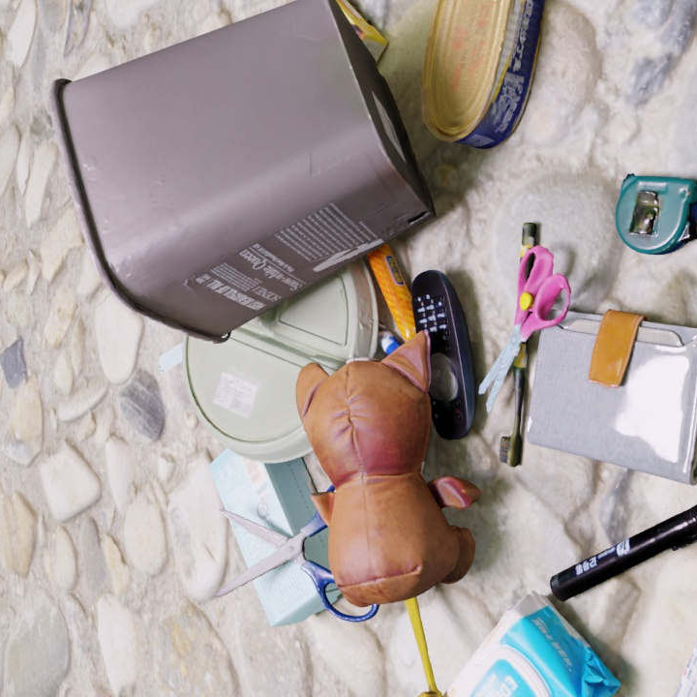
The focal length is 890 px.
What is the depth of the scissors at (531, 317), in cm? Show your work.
Edge pixels: (542, 246), (487, 413)
Physical size across the line of sight ≈ 12.7 cm
Size in pixels = √((542 - 487)² + (413 - 246)²) = 176 px
Distance = focal length · physical size / size in pixels = 890 · 12.7 / 176 = 64.2 cm
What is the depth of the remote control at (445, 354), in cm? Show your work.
Edge pixels: (431, 269), (461, 439)
Physical size across the line of sight ≈ 13.7 cm
Size in pixels = √((461 - 431)² + (439 - 269)²) = 173 px
Distance = focal length · physical size / size in pixels = 890 · 13.7 / 173 = 70.5 cm
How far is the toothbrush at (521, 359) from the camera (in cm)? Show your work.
Edge pixels: (531, 222), (509, 466)
Physical size across the line of sight ≈ 18.5 cm
Size in pixels = √((531 - 509)² + (466 - 222)²) = 245 px
Distance = focal length · physical size / size in pixels = 890 · 18.5 / 245 = 67.2 cm
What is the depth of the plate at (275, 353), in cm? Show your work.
Edge pixels: (188, 389), (378, 304)
Physical size across the line of sight ≈ 18.9 cm
Size in pixels = √((378 - 188)² + (389 - 304)²) = 208 px
Distance = focal length · physical size / size in pixels = 890 · 18.9 / 208 = 80.9 cm
